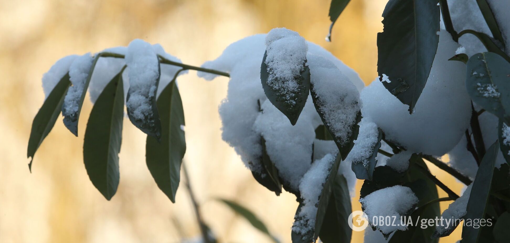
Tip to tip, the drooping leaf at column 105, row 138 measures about 11.0cm.
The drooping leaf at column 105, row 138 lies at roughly 49.4cm from the camera.
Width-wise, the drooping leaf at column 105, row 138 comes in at 3.1cm.
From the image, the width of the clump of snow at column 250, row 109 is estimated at 12.1cm.
